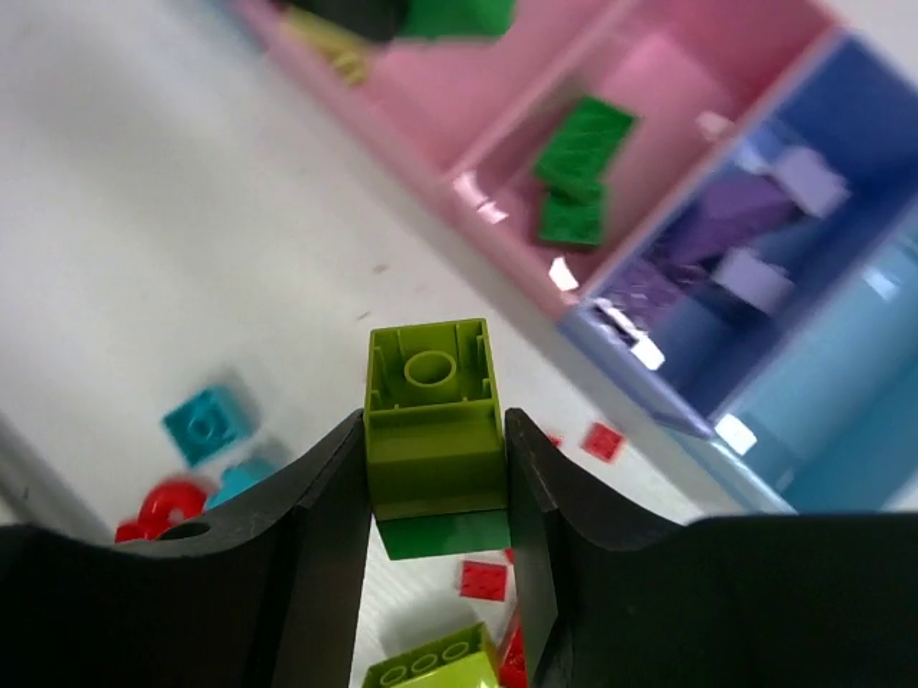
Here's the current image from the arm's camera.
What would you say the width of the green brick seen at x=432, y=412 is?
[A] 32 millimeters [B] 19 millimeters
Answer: A
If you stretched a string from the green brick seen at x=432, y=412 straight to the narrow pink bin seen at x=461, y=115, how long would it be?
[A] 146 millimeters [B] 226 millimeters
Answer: B
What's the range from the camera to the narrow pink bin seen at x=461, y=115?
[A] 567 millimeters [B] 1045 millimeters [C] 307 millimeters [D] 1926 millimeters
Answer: C
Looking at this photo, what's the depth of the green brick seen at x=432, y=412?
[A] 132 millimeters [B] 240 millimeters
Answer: A
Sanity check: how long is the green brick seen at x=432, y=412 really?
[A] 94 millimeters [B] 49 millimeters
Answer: B
